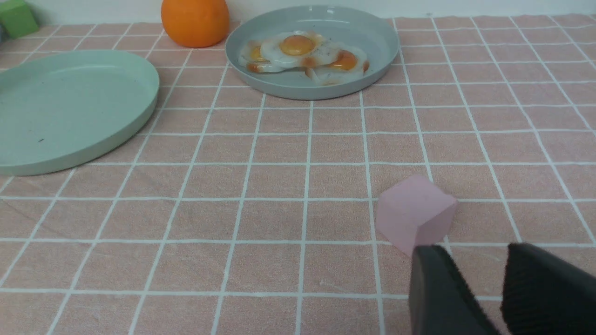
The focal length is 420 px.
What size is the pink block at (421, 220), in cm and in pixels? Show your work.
Actual size ≈ 5.2 cm
Edge pixels: (382, 192), (444, 236)
Size in pixels = sqrt((444 - 382)^2 + (236 - 192)^2) = 76 px
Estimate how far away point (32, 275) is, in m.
0.278
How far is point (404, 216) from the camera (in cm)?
25.9
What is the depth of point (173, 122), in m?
0.397
